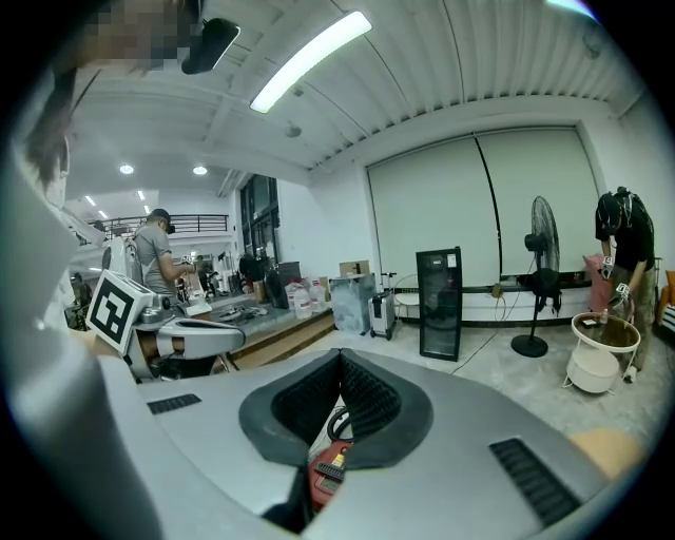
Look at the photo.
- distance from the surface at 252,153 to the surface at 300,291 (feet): 7.9
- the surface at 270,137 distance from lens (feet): 5.9
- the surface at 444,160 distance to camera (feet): 5.8
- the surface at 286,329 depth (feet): 7.0
